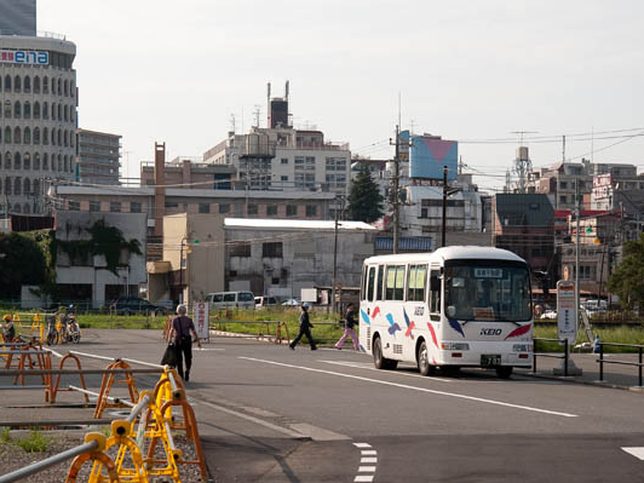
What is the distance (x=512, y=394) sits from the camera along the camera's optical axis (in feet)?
79.9

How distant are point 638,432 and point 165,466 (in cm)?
743

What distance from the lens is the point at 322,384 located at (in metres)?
26.8

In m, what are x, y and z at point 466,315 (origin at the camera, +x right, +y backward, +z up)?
(3.67, -28.85, -1.87)

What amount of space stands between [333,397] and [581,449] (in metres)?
9.04

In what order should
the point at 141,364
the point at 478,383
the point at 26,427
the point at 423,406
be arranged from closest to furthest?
the point at 26,427 → the point at 423,406 → the point at 478,383 → the point at 141,364

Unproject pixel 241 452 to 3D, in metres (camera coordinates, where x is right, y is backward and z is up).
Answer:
(-1.07, -15.03, -2.79)

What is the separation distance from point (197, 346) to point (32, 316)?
1832 centimetres

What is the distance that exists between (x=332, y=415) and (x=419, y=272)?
1121 centimetres

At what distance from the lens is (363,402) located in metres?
22.0

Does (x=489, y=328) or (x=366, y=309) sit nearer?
(x=489, y=328)

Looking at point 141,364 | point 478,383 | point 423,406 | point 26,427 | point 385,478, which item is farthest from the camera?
point 141,364

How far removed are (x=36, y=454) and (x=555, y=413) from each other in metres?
9.39

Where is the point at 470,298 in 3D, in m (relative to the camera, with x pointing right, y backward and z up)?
(3.78, -29.01, -1.45)

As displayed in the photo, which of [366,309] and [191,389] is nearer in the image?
[191,389]

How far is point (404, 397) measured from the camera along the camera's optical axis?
2310 centimetres

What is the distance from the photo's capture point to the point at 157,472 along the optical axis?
1116 cm

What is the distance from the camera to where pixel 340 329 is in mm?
57739

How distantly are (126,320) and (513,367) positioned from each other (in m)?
44.1

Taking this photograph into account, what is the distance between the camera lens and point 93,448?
7.80 metres

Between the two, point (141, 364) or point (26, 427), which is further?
point (141, 364)

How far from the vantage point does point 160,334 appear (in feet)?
193

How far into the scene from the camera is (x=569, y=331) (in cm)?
2957
